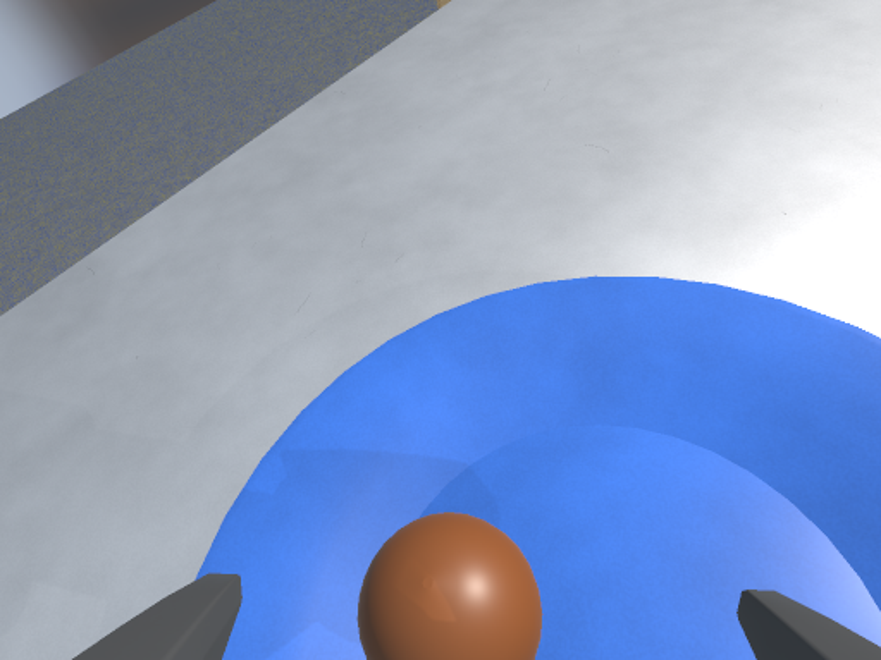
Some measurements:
Hey, is the plate at pixel <587, 466> within 28 mm of your fingertips right now?
Answer: no
What movement along the gripper's own three axes takes its tips to the ball at pixel <449, 595>?
Answer: left by 7 mm, down by 4 mm, forward by 4 mm
How far is pixel <857, 516> from my fingertips?
Answer: about 94 mm
I'm trying to aim at pixel <357, 411> — tell me the sideways and up/down shift.
Answer: left by 35 mm, up by 2 mm
side-to-side offset of pixel <573, 332> from fingertips
Answer: right by 32 mm
vertical offset of pixel <573, 332> from the tool axis in the gripper's own frame?
Answer: up by 24 mm
How much more forward travel do the fingers need to be level with pixel <573, 332>?
Answer: about 83 mm
